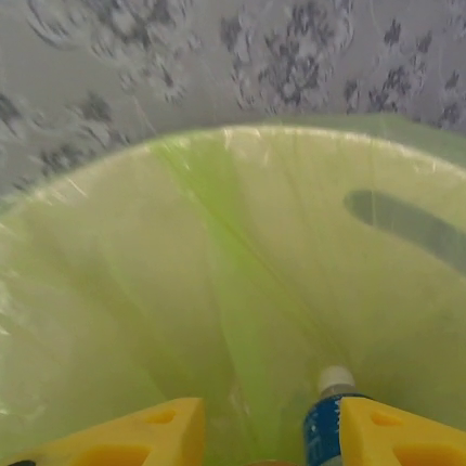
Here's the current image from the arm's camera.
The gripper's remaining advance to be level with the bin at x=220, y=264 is twelve centimetres.
